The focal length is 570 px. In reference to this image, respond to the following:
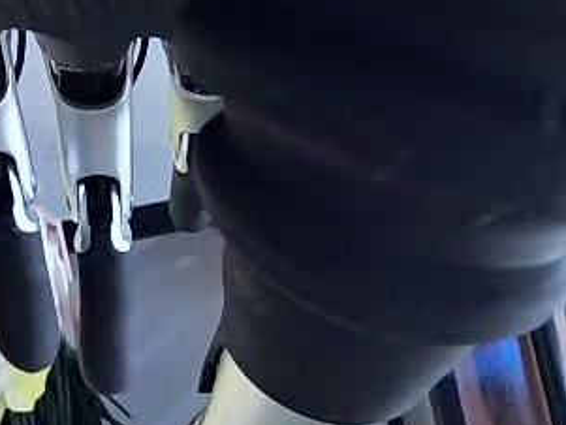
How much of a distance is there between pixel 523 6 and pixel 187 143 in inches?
3.77

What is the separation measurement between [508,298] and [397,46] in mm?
32

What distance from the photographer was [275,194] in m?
0.067

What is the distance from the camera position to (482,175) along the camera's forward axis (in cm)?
5.7

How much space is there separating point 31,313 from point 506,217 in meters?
0.130

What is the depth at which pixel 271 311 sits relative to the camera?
0.265ft

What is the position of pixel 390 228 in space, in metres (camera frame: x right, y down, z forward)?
(0.011, 0.002, 0.064)

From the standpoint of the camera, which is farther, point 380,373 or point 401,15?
point 380,373

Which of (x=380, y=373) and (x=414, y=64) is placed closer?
(x=414, y=64)

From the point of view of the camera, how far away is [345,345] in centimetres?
7.8

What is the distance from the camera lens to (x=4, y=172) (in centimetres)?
13.2

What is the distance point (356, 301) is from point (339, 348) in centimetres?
1.4

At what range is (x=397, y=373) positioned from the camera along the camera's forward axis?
0.080m

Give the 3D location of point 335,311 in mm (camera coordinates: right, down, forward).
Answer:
(6, 12, 70)

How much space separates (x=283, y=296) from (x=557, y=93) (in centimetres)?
3.9

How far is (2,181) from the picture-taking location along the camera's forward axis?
13.2 centimetres

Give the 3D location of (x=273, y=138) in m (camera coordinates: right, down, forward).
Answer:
(-0.001, -0.008, 0.063)

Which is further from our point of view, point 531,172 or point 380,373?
point 380,373

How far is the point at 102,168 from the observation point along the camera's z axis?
146 mm

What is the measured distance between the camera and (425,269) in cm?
6.6
